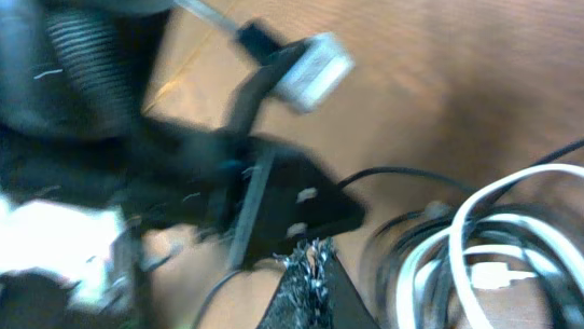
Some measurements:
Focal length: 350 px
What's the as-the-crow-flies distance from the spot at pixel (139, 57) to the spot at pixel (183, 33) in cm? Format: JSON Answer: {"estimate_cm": 77}
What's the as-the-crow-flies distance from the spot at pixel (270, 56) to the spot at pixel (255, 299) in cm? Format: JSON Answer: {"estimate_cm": 24}
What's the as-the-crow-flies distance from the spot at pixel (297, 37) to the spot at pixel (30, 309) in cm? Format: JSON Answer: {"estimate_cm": 46}
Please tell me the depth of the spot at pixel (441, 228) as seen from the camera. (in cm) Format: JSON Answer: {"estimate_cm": 24}
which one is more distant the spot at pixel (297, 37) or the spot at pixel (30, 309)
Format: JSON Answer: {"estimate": "spot at pixel (297, 37)"}
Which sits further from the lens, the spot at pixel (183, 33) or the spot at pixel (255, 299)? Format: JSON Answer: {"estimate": "spot at pixel (183, 33)"}
